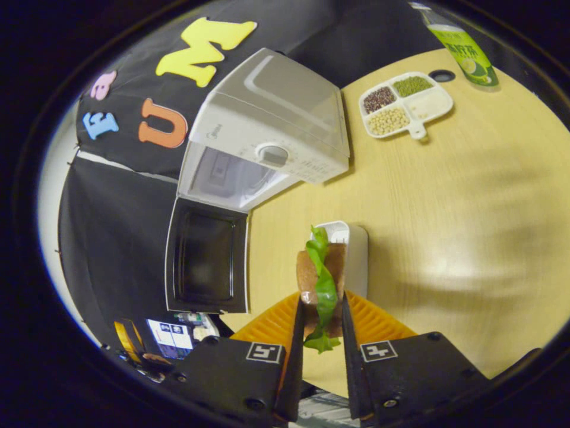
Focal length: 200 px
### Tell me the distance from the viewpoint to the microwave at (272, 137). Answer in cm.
22.8 cm

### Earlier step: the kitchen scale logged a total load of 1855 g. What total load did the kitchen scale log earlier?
The kitchen scale logged a total load of 1855 g.

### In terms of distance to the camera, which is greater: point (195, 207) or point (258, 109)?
Point (195, 207)

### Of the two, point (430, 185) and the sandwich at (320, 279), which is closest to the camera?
The sandwich at (320, 279)

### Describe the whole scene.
A fisheye view looks down on a light wooden table, with a two-jawed gripper holding food topped by a green leaf. A white microwave stands with its door open, and a divided white dish of beans or grains and a bottle with a green label sit farther back. Colourful letters are on a dark surface behind the microwave.

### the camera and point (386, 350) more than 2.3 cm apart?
Yes

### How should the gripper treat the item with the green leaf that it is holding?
Grip gently, keep it level

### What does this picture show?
A gripper holds a piece of bread-like food with a green leaf over a wooden table, near an open white microwave.

